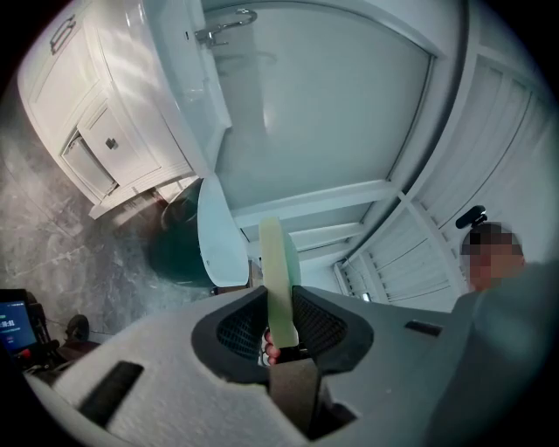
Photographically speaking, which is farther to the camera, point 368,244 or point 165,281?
point 368,244

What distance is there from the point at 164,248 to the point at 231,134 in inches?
33.27

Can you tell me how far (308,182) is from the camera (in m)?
1.338

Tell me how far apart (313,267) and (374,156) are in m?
3.150

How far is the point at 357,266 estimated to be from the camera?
120.99 inches

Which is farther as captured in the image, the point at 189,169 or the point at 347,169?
the point at 347,169

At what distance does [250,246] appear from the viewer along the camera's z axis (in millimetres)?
2199

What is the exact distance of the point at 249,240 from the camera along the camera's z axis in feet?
7.061

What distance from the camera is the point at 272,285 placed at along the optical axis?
103 mm

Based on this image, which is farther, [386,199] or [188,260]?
[386,199]

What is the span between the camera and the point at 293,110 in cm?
73.8

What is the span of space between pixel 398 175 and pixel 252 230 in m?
2.108

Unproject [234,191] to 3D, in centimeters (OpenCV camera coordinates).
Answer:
(-45.6, -30.7, 125.4)

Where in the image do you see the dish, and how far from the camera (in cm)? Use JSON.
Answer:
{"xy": [275, 271], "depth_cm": 10.6}

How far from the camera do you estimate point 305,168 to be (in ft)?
3.890

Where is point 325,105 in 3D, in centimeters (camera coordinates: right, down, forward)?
(31.9, -83.2, 72.2)

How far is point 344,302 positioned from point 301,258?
2.819 m

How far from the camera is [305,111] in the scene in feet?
2.466
